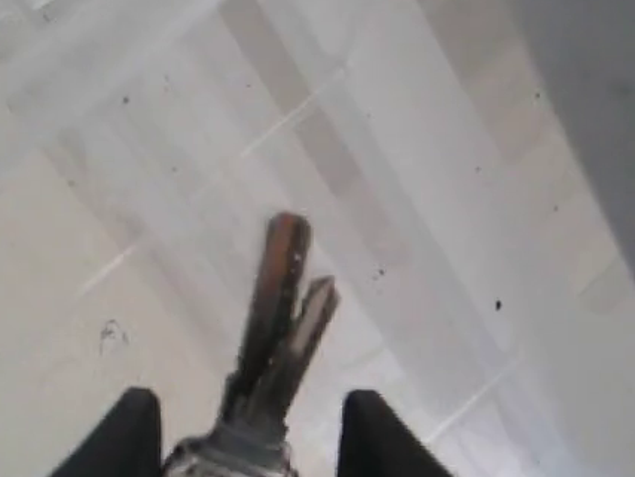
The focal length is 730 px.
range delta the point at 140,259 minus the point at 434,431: -3.0 inches
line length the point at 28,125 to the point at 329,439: 7.1 inches
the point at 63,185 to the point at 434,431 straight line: 8.1 inches
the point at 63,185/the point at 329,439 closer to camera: the point at 63,185
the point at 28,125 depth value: 9.9 inches
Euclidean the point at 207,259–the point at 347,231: 2.6 inches
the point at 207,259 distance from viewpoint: 11.3 inches
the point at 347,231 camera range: 12.6 inches
